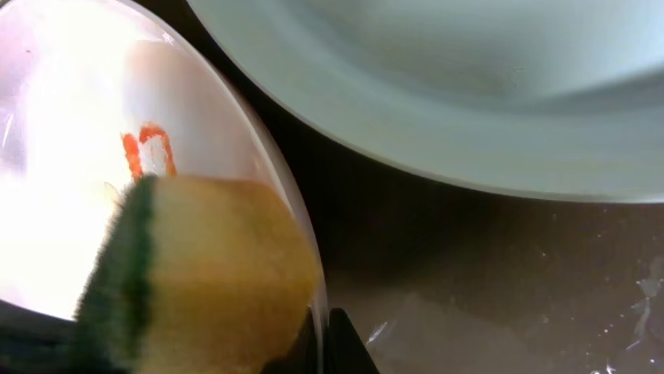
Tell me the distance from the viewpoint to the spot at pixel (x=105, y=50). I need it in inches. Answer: 4.9 inches
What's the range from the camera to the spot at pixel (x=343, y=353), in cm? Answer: 6.8 centimetres
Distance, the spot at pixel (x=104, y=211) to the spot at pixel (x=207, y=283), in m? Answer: 0.087 metres
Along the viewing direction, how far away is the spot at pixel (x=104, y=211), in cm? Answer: 14.3 centimetres
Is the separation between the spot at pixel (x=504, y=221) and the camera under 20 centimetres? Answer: yes
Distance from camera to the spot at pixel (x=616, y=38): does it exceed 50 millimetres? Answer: yes
